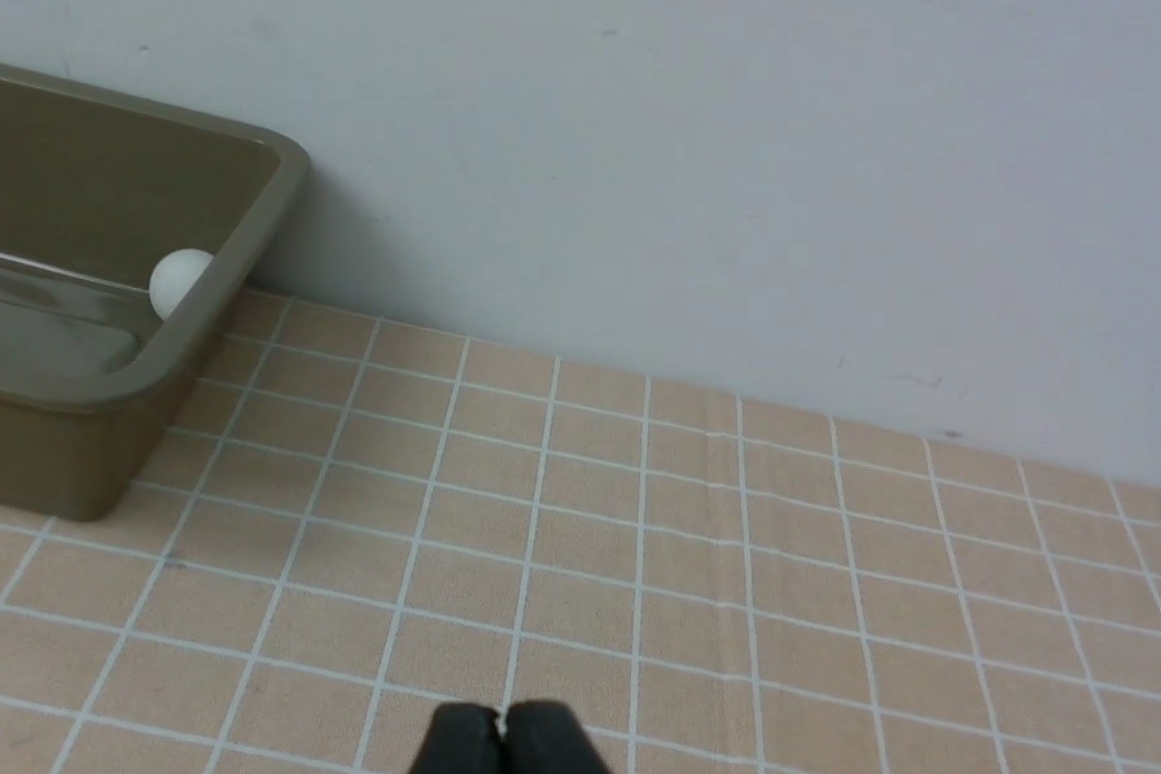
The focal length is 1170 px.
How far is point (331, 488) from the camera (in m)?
0.509
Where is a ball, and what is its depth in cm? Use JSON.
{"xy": [169, 272], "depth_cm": 55.4}
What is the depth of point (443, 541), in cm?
49.5
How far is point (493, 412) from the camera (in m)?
0.567
